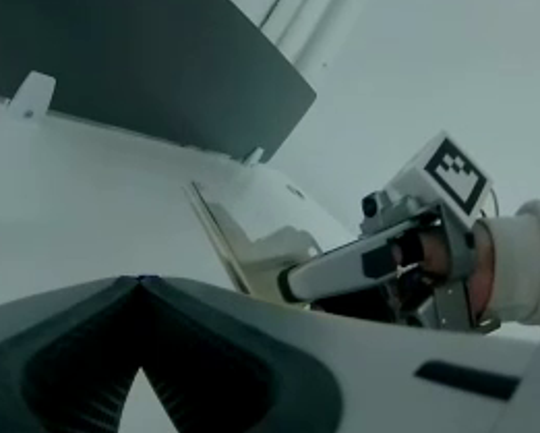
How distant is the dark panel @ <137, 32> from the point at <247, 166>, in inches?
18.9 inches
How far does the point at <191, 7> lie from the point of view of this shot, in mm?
329 millimetres
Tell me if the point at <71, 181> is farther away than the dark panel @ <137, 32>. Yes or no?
No
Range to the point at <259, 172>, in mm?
797 millimetres
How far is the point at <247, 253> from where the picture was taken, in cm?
23.3 centimetres
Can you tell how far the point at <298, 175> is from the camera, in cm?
96.4 centimetres
